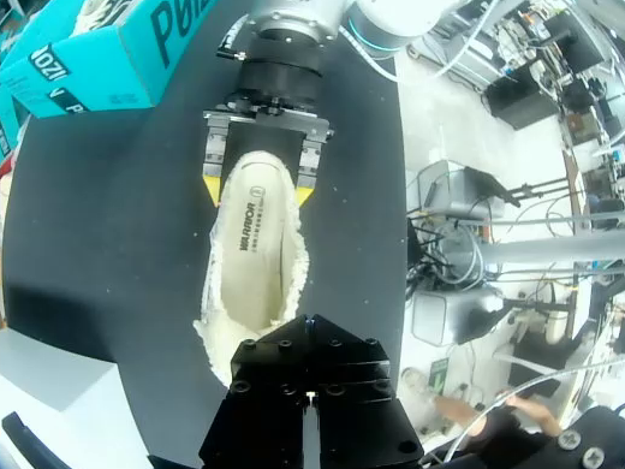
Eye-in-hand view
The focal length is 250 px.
Operator: By how much does the camera's distance to the point at [403, 172] exceed its distance to the point at [292, 229]?
Robot: 12.7 centimetres
Operator: By how much does the camera's distance to the point at [482, 94] exceed its distance to the tongue at [230, 336]?
Robot: 129.0 centimetres
Operator: By how much does the camera's distance to the point at [490, 328] exceed its distance to the point at [227, 200]?
Robot: 47.0 centimetres
Operator: depth from camera for the point at [386, 167]
Robot: 34.0 centimetres
Operator: how far is the point at [386, 167] from the tongue at [230, 336] in real life
Robot: 29.0 centimetres
Operator: How far off is the point at [495, 202] from whoever took this picture?
Robot: 96.6 centimetres
